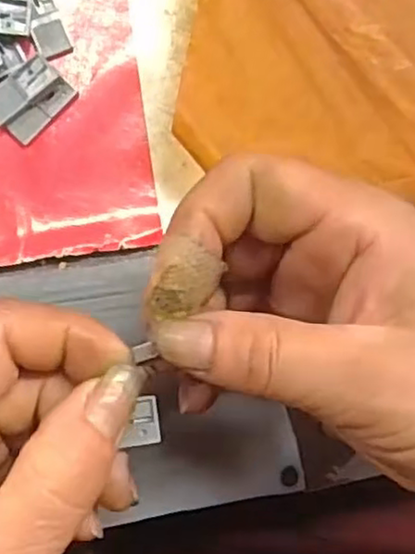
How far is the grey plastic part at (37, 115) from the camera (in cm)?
24.3
